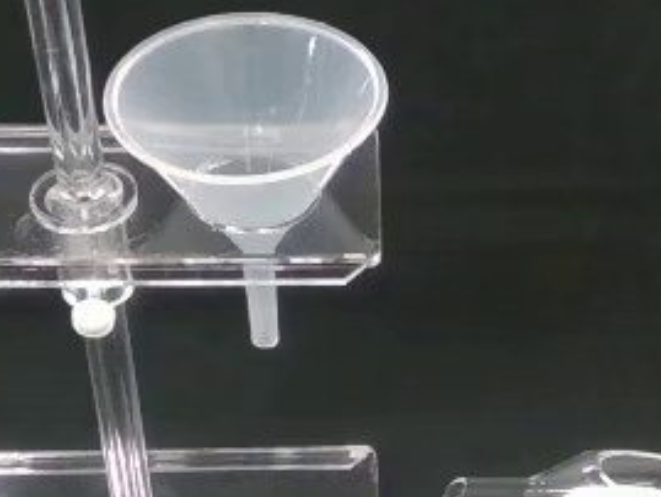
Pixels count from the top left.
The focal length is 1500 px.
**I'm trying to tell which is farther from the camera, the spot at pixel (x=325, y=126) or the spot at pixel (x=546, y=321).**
spot at pixel (x=546, y=321)

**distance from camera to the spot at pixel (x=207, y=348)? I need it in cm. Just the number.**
71.2

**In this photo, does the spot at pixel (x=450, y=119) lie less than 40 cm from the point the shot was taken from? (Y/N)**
N.

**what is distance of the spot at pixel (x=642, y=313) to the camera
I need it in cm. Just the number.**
72.5

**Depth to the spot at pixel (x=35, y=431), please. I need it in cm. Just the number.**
67.2

